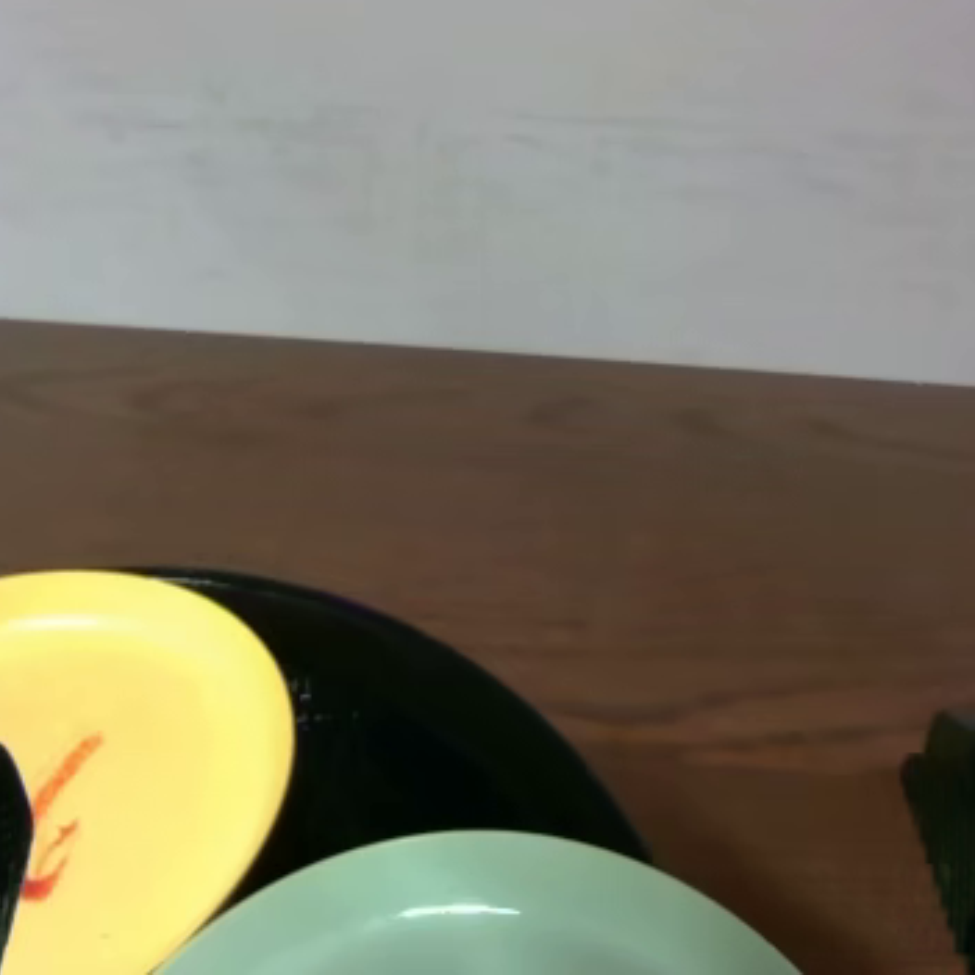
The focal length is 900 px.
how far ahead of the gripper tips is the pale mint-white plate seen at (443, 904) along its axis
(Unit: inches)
3.9 in.

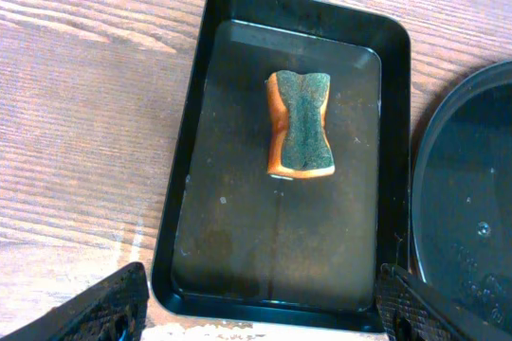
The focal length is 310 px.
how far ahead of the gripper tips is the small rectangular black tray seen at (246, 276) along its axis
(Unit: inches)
4.5 in.

